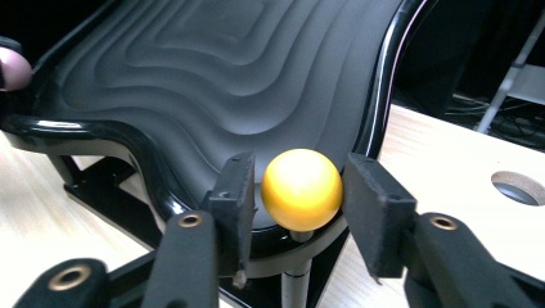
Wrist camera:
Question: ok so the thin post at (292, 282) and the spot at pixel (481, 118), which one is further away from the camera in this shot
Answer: The spot at pixel (481, 118)

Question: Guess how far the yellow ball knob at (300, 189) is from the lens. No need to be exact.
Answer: 8 centimeters

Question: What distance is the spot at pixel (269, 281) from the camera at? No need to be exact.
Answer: 21 centimeters

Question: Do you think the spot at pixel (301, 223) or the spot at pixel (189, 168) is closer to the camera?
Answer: The spot at pixel (301, 223)

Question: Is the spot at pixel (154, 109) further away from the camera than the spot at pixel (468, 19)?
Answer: No

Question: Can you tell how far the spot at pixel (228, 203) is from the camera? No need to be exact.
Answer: 7 centimeters

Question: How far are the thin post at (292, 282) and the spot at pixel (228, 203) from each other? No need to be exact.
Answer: 7 centimeters

